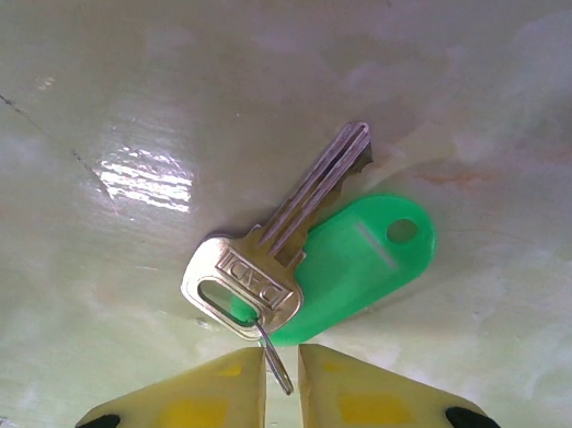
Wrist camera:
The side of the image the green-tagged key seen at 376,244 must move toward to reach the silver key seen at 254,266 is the left.
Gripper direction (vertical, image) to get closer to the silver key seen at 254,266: up.
